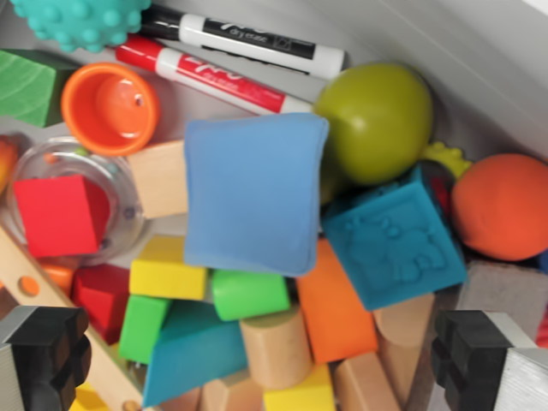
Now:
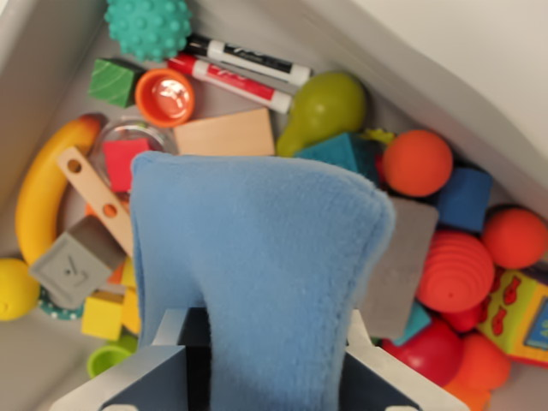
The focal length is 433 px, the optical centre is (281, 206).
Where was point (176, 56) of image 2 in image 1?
[127, 42]
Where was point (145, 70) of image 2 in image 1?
[83, 67]
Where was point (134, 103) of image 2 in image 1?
[60, 118]
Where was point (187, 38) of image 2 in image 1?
[142, 11]
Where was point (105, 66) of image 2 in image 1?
[11, 61]
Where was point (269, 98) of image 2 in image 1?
[277, 109]
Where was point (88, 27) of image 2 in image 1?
out of view
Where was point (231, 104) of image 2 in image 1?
[217, 116]
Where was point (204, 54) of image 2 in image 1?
[174, 37]
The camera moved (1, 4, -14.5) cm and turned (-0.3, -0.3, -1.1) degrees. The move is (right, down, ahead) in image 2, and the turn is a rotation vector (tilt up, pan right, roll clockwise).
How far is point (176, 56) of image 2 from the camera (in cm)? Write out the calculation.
Same point in image 1: (127, 42)
Lens distortion: small
With the camera's turn undone = (127, 42) rotated by (0.3, 0.3, 1.1) degrees = (132, 37)
Parallax in x = 132 - 176 = -44 px
Pixels from centre = 132 - 281 = -149 px
Depth = (focal length * move right - pixels from centre * move ahead) / parallax = (433 * 1 - (-149) * (-14.5)) / (-44) = (433 - 2160.5) / (-44) = -1727.5 / (-44) = 39.3 cm
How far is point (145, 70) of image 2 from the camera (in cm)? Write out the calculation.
Same point in image 1: (83, 67)
Lens distortion: small
With the camera's turn undone = (83, 67) rotated by (0.3, 0.3, 1.1) degrees = (88, 61)
Parallax in x = 88 - 145 = -57 px
Pixels from centre = 88 - 281 = -193 px
Depth = (focal length * move right - pixels from centre * move ahead) / parallax = (433 * 1 - (-193) * (-14.5)) / (-57) = (433 - 2798.5) / (-57) = -2365.5 / (-57) = 41.5 cm
